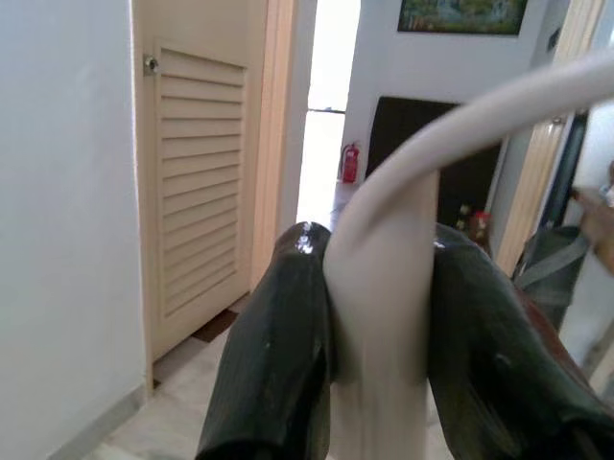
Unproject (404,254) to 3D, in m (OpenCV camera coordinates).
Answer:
(0.016, 0.006, 0.066)

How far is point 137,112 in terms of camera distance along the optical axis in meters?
0.820

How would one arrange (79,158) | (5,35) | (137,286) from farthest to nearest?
(137,286)
(79,158)
(5,35)

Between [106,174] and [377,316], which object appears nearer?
[377,316]

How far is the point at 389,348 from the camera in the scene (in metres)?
0.071

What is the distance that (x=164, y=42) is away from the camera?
0.927 m

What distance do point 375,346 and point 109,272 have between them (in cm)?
89.2

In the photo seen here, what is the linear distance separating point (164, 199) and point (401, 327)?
41.85 inches

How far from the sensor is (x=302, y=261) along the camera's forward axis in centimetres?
7.0

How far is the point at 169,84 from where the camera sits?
975 millimetres

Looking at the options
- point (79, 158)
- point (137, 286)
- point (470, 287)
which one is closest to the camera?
point (470, 287)

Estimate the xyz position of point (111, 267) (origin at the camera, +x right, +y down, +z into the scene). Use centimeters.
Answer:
(-43.1, 10.1, 83.6)

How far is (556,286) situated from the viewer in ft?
2.919

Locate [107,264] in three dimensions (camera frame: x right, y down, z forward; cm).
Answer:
(-43.5, 9.2, 82.8)

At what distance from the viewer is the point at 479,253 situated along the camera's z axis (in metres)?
0.075

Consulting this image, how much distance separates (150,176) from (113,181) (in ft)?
0.594

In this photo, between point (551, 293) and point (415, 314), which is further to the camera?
point (551, 293)

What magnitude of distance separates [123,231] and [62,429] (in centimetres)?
43.0

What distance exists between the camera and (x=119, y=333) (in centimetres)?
88.6

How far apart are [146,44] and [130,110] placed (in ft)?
0.636

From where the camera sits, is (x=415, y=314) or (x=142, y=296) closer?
(x=415, y=314)

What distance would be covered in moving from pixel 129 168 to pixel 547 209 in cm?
110.2

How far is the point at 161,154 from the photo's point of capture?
3.293 feet
